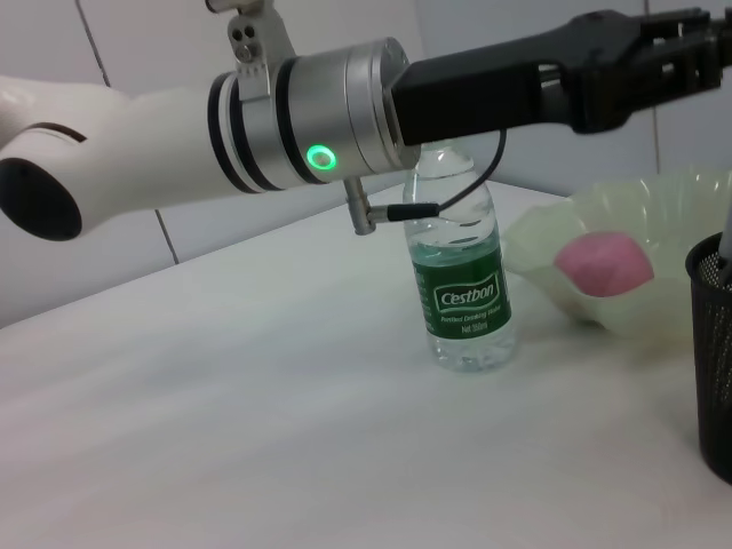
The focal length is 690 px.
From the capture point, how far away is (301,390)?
0.501 meters

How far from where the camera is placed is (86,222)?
392 millimetres

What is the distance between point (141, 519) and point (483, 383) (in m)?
0.225

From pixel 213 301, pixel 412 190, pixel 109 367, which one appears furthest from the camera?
pixel 213 301

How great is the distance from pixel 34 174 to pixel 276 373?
231 millimetres

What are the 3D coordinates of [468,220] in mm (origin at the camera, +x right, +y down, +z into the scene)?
(59, -35, 428)

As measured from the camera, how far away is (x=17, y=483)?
471mm

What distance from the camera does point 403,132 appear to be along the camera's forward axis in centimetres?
33.7

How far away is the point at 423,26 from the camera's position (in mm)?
901

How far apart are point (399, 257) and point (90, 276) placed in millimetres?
375

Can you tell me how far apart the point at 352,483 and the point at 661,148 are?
409 mm

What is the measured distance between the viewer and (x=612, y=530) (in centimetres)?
32.3

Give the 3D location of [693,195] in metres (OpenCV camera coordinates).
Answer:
(0.257, -0.065, 0.561)

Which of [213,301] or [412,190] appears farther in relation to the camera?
[213,301]

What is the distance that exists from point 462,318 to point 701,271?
6.14 inches

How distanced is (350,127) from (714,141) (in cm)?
36.0

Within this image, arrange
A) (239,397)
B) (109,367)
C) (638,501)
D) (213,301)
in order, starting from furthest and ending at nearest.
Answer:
(213,301), (109,367), (239,397), (638,501)

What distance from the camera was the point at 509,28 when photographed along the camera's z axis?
73.8 centimetres

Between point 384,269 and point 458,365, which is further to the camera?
point 384,269

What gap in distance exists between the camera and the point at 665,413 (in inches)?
15.36

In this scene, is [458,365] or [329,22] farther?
[329,22]

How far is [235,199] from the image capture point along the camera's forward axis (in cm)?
86.7

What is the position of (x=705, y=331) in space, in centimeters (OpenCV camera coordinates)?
(14.8, 2.4, 31.2)
